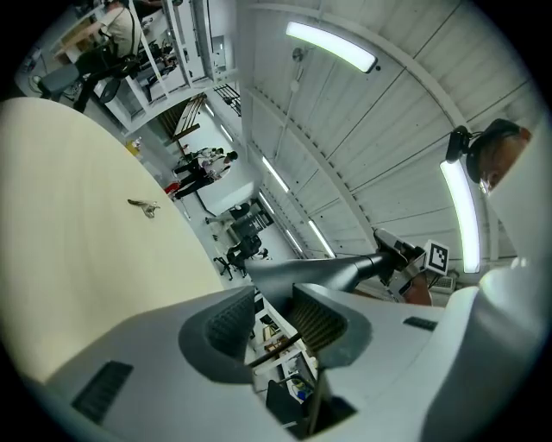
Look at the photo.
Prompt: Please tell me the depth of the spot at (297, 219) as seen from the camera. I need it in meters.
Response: 4.6 m, roughly.

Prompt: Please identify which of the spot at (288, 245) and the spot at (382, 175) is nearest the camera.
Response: The nearer one is the spot at (382, 175).

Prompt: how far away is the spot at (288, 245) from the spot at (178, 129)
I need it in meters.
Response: I'd say 6.7 m.

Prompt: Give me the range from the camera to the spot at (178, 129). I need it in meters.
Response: Looks like 4.1 m.

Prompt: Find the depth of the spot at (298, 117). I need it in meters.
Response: Roughly 2.1 m.

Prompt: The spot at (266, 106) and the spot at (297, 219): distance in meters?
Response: I'd say 3.5 m.

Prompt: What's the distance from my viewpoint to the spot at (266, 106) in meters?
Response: That's 2.3 m.

